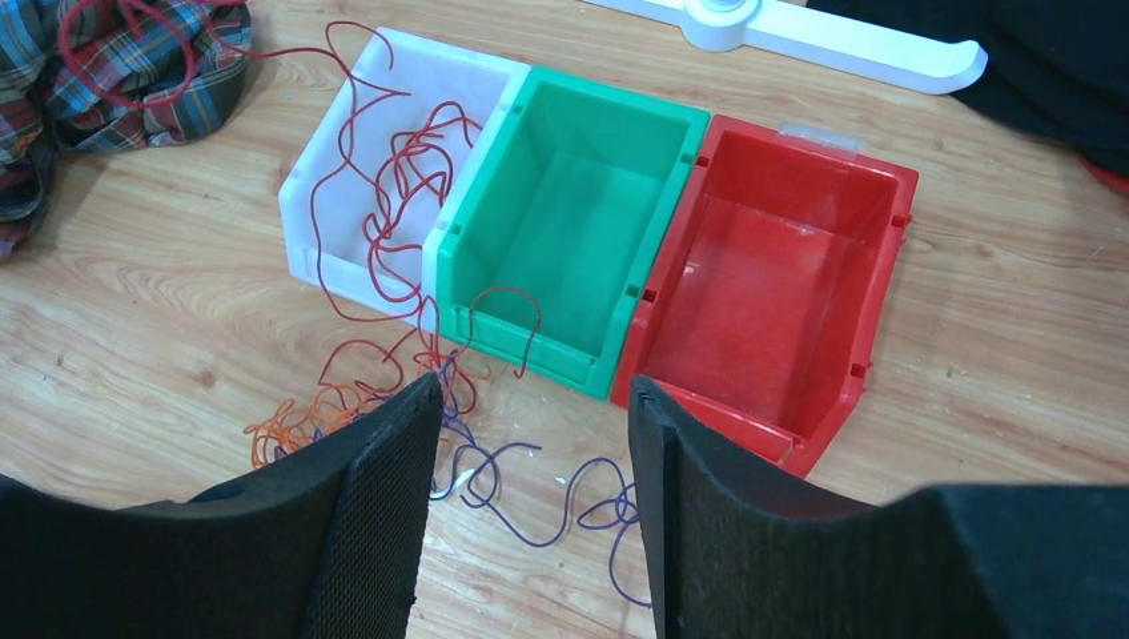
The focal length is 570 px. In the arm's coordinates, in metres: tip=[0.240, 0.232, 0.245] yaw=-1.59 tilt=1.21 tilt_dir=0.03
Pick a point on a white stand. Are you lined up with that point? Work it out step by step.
White stand: pixel (907, 60)
Where the gripper would land if lowered vertically: (600, 466)
Offset right in the picture ≈ 0.227 m
Offset up in the picture ≈ 0.274 m
Picture right, in the arm's axes = (cos(yaw), sin(yaw)) = (cos(-1.59), sin(-1.59)) = (-0.019, -1.000)
Picture up, in the arm's axes = (-sin(yaw), cos(yaw)) = (1.000, -0.019)
Move = offset right · picture right + offset up · picture up = 0.227 · (-0.019, -1.000) + 0.274 · (1.000, -0.019) = (0.270, -0.232) m
New position = tip + move = (0.240, 0.232) + (0.270, -0.232) = (0.510, 0.000) m
Length of the move = √(0.270² + (-0.232)²) = 0.356 m
Lined up (within 0.02 m)? 0.356 ≥ 0.02, so no
